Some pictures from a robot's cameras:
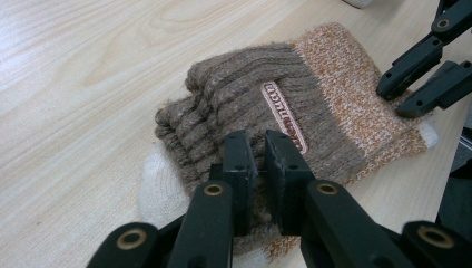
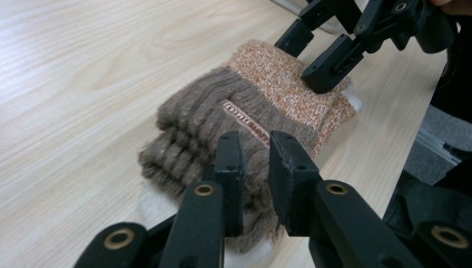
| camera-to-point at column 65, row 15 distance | 24.2 cm |
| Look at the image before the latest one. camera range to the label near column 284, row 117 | 10.5 cm |
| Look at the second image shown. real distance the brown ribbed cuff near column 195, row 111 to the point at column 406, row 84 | 29.2 cm |
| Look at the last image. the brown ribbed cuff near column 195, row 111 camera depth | 12.8 cm |
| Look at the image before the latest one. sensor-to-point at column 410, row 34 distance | 27.3 cm |
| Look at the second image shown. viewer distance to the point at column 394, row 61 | 31.8 cm |
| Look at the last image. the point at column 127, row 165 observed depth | 17.2 cm |
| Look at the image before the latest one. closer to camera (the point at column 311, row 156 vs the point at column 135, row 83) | The point at column 311, row 156 |
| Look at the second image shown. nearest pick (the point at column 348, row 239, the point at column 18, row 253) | The point at column 348, row 239 |
